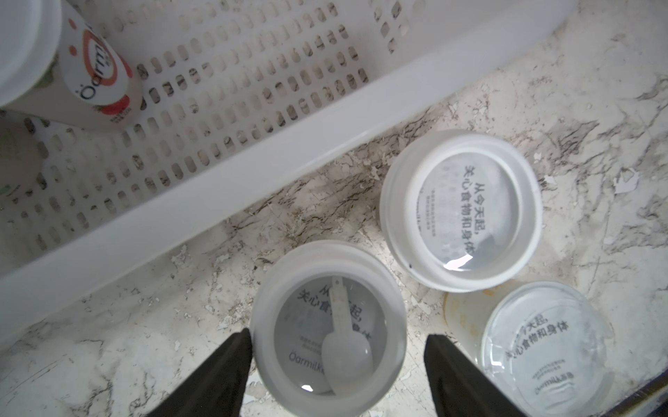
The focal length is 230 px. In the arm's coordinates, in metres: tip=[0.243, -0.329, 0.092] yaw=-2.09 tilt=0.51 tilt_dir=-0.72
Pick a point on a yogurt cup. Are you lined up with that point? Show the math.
Yogurt cup: pixel (68, 81)
Spot straight below the gripper: (336, 339)
Error right in the picture ≈ -0.122 m
Error up in the picture ≈ 0.109 m
Picture right, in the arm's axes = (cos(yaw), sin(yaw)) = (cos(-2.09), sin(-2.09)) = (-0.496, -0.868)
Picture up, in the arm's axes = (-sin(yaw), cos(yaw)) = (0.868, -0.496)
Move = error right × picture right + error up × picture up = -0.122 × (-0.496, -0.868) + 0.109 × (0.868, -0.496) = (0.155, 0.052) m
New position = tip + move = (0.243, -0.329) + (0.155, 0.052) = (0.398, -0.277) m
Distance to move = √(0.155² + 0.052²) = 0.163 m
Lined up (within 0.02 m)? 0.163 ≥ 0.02, so no
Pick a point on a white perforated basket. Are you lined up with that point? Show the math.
White perforated basket: pixel (277, 81)
Spot straight below the gripper: (336, 339)
Error right in the picture ≈ -0.034 m
Error up in the picture ≈ 0.140 m
Picture right, in the arm's axes = (cos(yaw), sin(yaw)) = (cos(-2.09), sin(-2.09)) = (-0.496, -0.868)
Picture up, in the arm's axes = (-sin(yaw), cos(yaw)) = (0.868, -0.496)
Move = error right × picture right + error up × picture up = -0.034 × (-0.496, -0.868) + 0.140 × (0.868, -0.496) = (0.138, -0.040) m
New position = tip + move = (0.243, -0.329) + (0.138, -0.040) = (0.381, -0.369) m
Distance to move = √(0.138² + (-0.040)²) = 0.144 m
Lined up (within 0.02 m)? 0.144 ≥ 0.02, so no
